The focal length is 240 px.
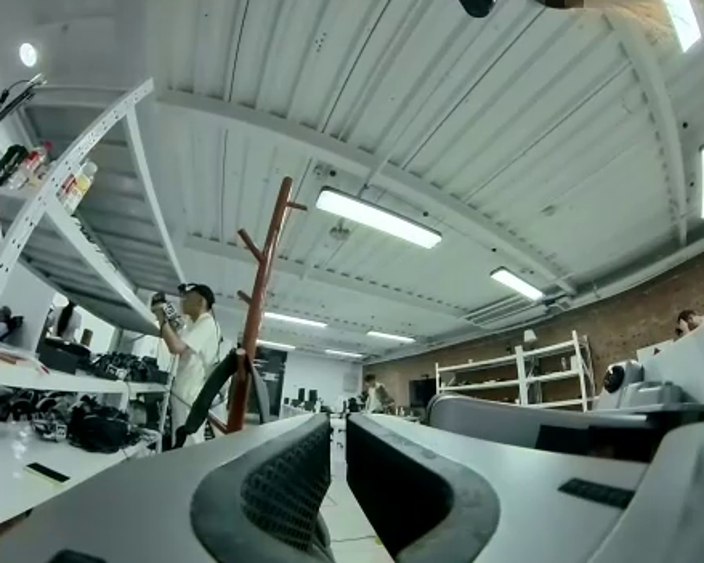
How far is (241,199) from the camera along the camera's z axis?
7.576 ft

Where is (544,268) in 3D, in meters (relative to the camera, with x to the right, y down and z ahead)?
(2.519, -0.200, 2.752)

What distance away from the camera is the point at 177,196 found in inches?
86.84

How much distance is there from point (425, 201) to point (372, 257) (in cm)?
128.2

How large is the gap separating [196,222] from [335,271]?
1990 millimetres

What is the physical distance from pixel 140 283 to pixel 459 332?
5.503 metres

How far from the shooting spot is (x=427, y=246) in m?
2.256

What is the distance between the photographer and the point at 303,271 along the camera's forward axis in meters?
3.292

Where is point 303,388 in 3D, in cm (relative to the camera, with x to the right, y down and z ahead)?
(-102.3, 231.6, 484.0)

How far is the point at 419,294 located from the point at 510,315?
1804mm

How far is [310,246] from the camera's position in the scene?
3.035 m

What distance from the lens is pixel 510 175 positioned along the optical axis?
1902mm

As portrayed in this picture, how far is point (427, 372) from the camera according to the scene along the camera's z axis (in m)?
4.921

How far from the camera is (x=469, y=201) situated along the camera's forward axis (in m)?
2.227

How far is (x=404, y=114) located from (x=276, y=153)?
1.050 metres

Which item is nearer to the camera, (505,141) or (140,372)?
(140,372)

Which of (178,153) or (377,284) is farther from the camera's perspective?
(377,284)

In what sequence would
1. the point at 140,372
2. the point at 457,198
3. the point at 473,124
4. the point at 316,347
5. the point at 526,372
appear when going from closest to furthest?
the point at 140,372, the point at 473,124, the point at 457,198, the point at 526,372, the point at 316,347

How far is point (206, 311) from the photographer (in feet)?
5.081

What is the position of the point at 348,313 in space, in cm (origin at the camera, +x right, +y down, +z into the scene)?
(-6.3, 65.2, 487.7)

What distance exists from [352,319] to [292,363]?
162.0 centimetres

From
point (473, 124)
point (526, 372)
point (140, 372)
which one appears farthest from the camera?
point (526, 372)
